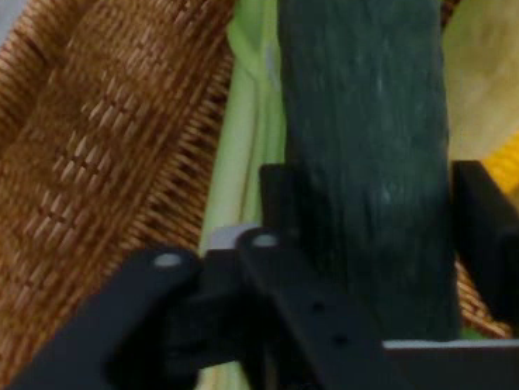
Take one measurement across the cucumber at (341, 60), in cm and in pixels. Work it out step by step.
Real size: about 3.3 cm
Opposite edges: (282, 65), (440, 54)
Size in pixels = sqrt((440 - 282)^2 + (65 - 54)^2) = 158 px
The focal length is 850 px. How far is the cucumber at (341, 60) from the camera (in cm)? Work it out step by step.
Depth = focal length * real size / size in pixels = 850 * 3.3 / 158 = 17.8 cm
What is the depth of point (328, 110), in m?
0.170
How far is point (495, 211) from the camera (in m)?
0.158
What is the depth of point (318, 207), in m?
0.171
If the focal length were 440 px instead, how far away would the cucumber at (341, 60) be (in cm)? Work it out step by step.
Depth = focal length * real size / size in pixels = 440 * 3.3 / 158 = 9.2 cm
